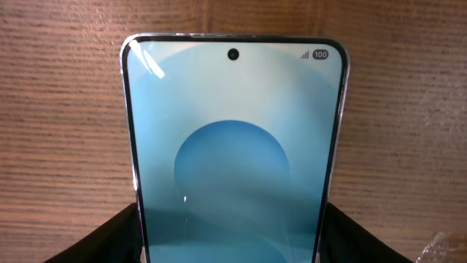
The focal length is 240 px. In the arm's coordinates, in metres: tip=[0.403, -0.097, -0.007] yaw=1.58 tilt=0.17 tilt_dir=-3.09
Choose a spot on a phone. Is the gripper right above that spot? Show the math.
Phone: at (234, 97)
Spot straight below the gripper: (231, 215)
Error right in the picture ≈ 0.000 m
Error up in the picture ≈ 0.048 m
Picture right, in the arm's axes = (cos(yaw), sin(yaw)) = (cos(1.58), sin(1.58)) = (-0.009, 1.000)
Picture up, in the arm's axes = (-sin(yaw), cos(yaw)) = (-1.000, -0.009)
Move = error right × picture right + error up × picture up = 0.000 × (-0.009, 1.000) + 0.048 × (-1.000, -0.009) = (-0.048, 0.000) m
Target = tip + move = (0.403, -0.097) + (-0.048, 0.000) = (0.355, -0.097) m
Distance to move = √((-0.048)² + 0.000²) = 0.048 m
Lined up (within 0.02 m)? 0.048 ≥ 0.02, so no
